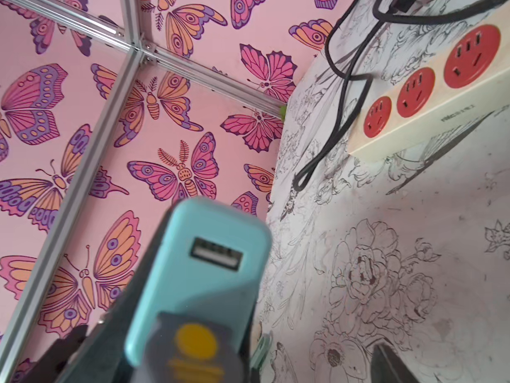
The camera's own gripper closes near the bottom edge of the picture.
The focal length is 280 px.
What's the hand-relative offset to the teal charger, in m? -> left by 0.019 m, up by 0.045 m, back by 0.009 m
